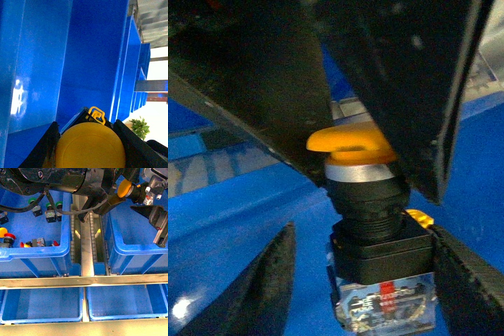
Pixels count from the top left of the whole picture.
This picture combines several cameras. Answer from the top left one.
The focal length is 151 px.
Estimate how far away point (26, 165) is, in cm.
6.4
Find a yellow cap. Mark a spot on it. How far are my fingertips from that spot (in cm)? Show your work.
Where the fingertips would meet: pixel (82, 124), depth ≈ 10.2 cm
Yellow cap: pixel (91, 152), depth ≈ 7.5 cm
Ahead = object depth - fingertip depth = 7.5 - 10.2 = -2.7 cm
Right of the fingertips ≈ 0.2 cm
Down from the fingertips ≈ 0.9 cm
Distance = √(ahead² + right² + down²) = √((-2.7)² + 0.2² + 0.9²) = 2.9 cm
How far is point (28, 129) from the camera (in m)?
0.406
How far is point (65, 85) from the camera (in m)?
0.493
